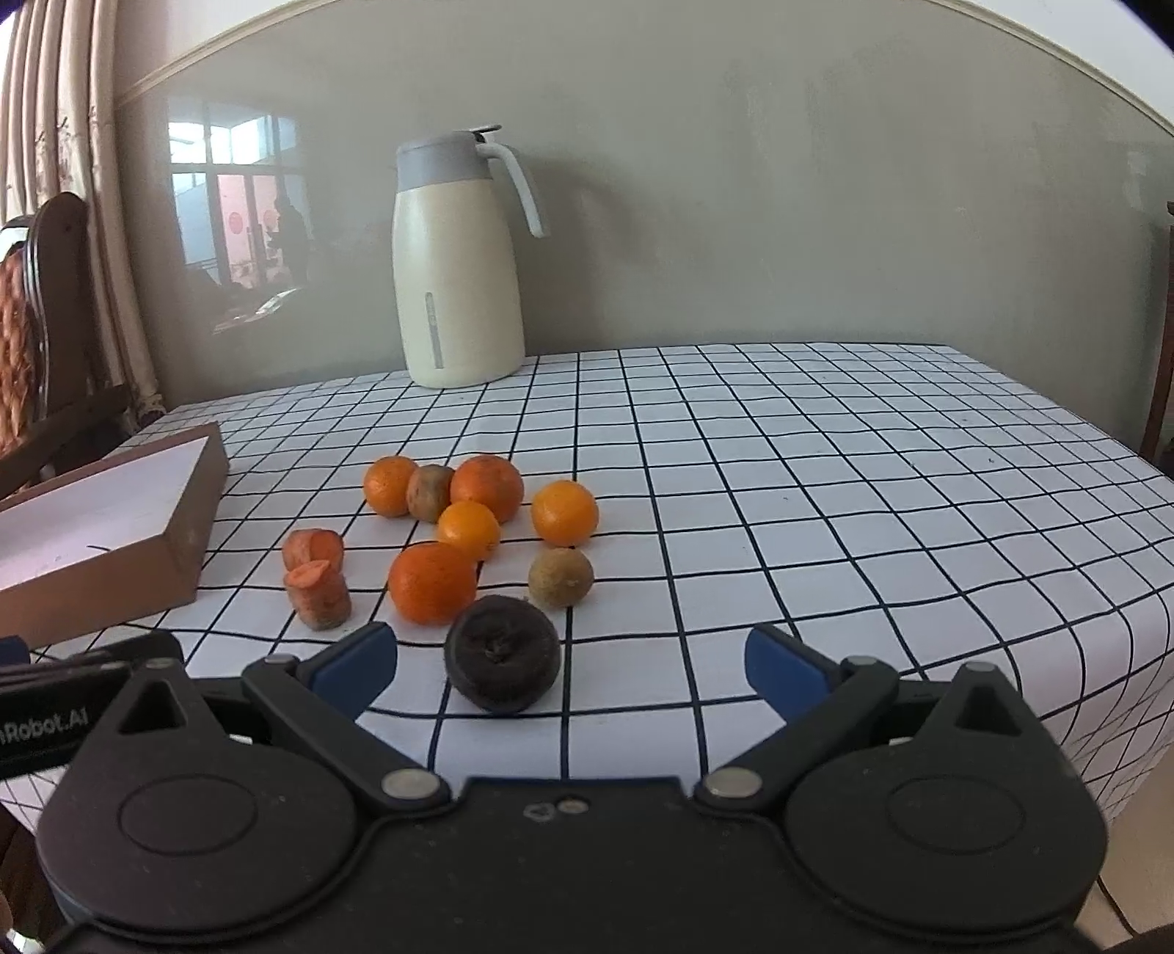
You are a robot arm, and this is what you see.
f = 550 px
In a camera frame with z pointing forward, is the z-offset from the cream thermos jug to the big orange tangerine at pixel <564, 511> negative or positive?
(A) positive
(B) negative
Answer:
(B) negative
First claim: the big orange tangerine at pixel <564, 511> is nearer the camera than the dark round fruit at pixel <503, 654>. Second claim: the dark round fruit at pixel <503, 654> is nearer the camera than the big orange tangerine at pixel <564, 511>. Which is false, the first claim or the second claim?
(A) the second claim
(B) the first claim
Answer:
(B) the first claim
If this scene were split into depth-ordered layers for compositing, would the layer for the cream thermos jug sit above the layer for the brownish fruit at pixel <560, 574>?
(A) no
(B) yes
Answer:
(A) no
